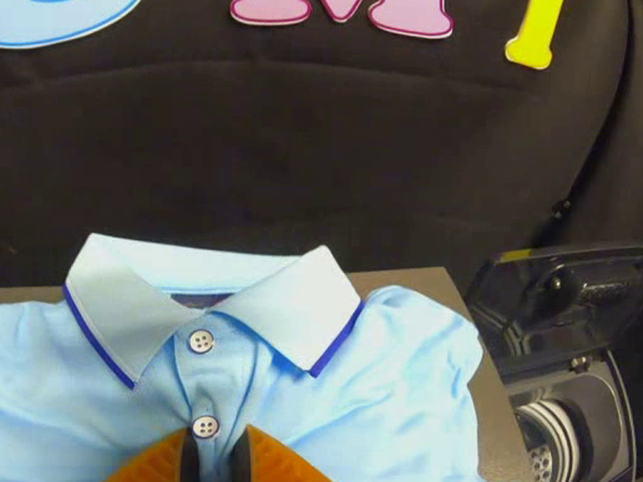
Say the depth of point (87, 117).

Around 20.8 inches.

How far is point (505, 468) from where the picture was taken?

Maybe 6.1 inches.

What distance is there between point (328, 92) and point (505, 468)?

About 24.7 inches, straight-line.

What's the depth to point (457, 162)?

The camera is 31.9 inches from point (457, 162).

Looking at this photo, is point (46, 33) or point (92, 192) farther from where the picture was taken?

Point (92, 192) lies farther out.

